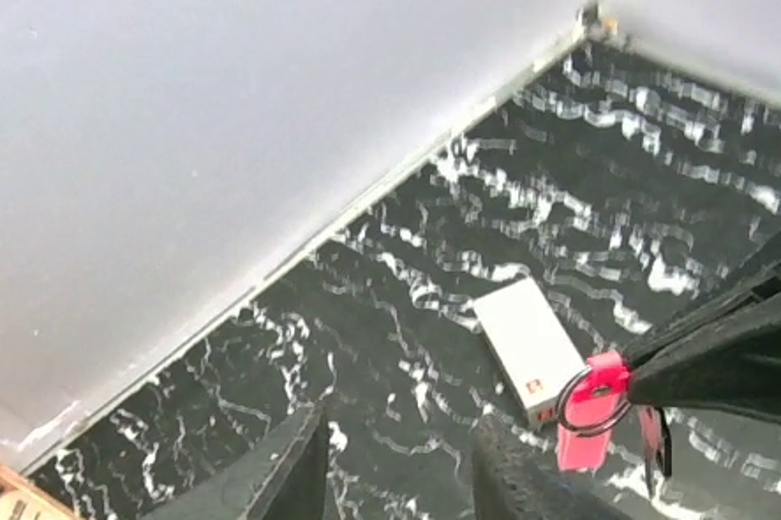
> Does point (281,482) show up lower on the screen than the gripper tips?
yes
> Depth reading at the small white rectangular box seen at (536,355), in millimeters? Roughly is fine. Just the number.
530
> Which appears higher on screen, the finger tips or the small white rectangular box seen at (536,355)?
the small white rectangular box seen at (536,355)
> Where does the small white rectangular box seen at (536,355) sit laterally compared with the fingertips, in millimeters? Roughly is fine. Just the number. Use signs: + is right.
101
